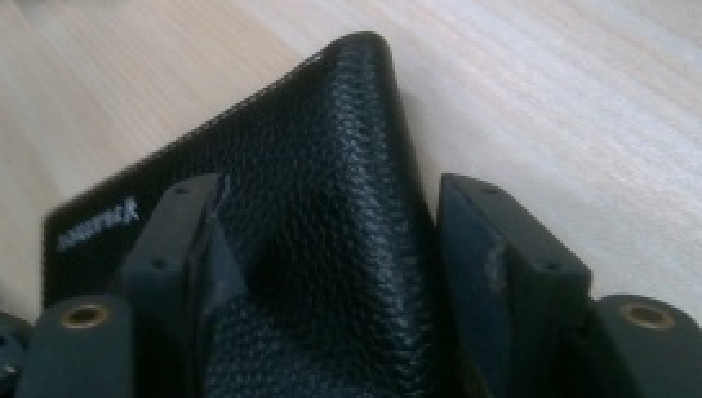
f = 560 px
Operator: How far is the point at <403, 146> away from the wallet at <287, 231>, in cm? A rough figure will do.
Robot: ~3 centimetres
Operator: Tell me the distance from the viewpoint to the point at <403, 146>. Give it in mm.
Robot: ~116 millimetres
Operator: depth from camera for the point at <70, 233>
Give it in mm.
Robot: ~148 millimetres
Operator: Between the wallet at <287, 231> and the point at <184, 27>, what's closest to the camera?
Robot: the wallet at <287, 231>
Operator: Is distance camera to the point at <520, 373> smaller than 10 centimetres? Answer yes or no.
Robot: yes
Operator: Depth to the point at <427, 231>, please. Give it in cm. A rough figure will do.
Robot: ~10 centimetres
